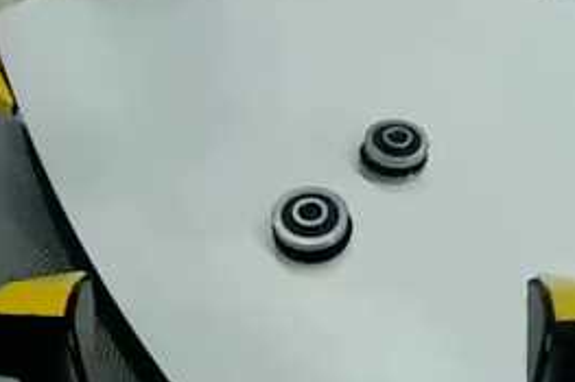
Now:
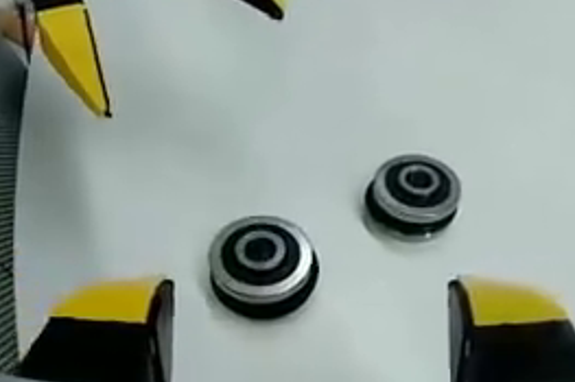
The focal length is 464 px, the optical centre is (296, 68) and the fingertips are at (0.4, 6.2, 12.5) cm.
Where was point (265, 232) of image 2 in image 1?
[312, 199]
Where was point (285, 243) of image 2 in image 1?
[327, 205]
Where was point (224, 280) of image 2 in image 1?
[284, 235]
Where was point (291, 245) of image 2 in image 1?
[332, 206]
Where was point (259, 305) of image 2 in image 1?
[313, 252]
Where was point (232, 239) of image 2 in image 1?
[288, 205]
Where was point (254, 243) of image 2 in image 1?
[305, 207]
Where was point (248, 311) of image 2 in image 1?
[309, 257]
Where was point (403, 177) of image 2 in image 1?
[386, 137]
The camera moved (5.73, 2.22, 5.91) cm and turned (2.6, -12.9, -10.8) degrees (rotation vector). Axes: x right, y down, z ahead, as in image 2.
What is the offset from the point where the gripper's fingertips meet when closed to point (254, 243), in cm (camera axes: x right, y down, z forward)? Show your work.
In image 1: (305, 207)
Lens distortion: small
Without the rotation = (305, 207) rotated by (-2.6, 12.9, 10.8) degrees = (382, 243)
Parallax in x = 382 - 254 = 128 px
Pixels from centre = 382 - 296 = 86 px
Depth = (focal length * move right - pixels from centre * move ahead) / parallax = (464 * 5.73 - 86 * 5.91) / 128 = (2658.72 - 508.26) / 128 = 2150.46 / 128 = 16.8 cm
Right of the camera ~ -1.6 cm
Down from the camera ~ 6.7 cm
Offset = (right, down, depth) - fingertips = (-1.6, 6.7, 16.8) - (0.4, 6.2, 12.5) = (-2.0, 0.5, 4.3) cm
Between the fingers? no
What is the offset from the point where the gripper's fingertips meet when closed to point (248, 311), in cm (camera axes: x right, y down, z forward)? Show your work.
In image 1: (309, 257)
Lens distortion: large, but it has little effect on this depth
Without the rotation = (309, 257) rotated by (-2.6, 12.9, 10.8) degrees = (377, 296)
Parallax in x = 377 - 248 = 129 px
Pixels from centre = 377 - 296 = 81 px
Depth = (focal length * move right - pixels from centre * move ahead) / parallax = (464 * 5.73 - 81 * 5.91) / 129 = (2658.72 - 478.71) / 129 = 2180.01 / 129 = 16.9 cm
Right of the camera ~ -1.9 cm
Down from the camera ~ 9.9 cm
Offset = (right, down, depth) - fingertips = (-1.9, 9.9, 16.9) - (0.4, 6.2, 12.5) = (-2.3, 3.7, 4.4) cm
Between the fingers? no
